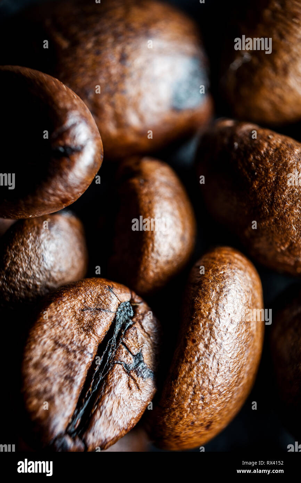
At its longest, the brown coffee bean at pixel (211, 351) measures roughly 11 millimeters.
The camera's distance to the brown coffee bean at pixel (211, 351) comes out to 24 millimeters.
